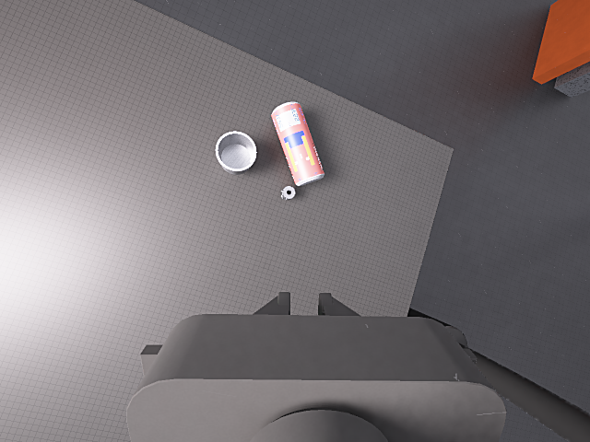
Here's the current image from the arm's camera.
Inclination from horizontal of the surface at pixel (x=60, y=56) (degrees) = 0
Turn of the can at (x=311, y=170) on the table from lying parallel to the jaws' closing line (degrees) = 69
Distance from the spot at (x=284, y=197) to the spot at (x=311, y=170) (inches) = 2.6
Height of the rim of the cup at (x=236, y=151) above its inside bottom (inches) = 1.6
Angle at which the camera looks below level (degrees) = 77
